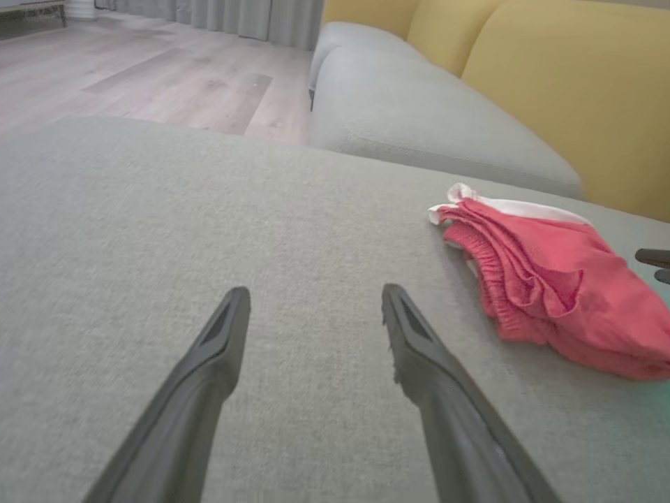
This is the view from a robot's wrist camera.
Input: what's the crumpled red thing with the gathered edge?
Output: a piece of clothing
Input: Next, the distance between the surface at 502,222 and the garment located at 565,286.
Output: 0.060 metres
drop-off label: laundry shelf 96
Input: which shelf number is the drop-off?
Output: shelf 96
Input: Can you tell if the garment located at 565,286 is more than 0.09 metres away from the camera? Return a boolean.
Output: true
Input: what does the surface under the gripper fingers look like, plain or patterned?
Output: It's a plain grey woven fabric with a slightly speckled texture.
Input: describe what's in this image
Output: Two dark gripper fingers reach over a grey upholstered seat with a crumpled red and white garment on the right, with yellow back cushions and a pale wood floor behind.
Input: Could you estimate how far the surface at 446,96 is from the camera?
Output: 0.911 metres
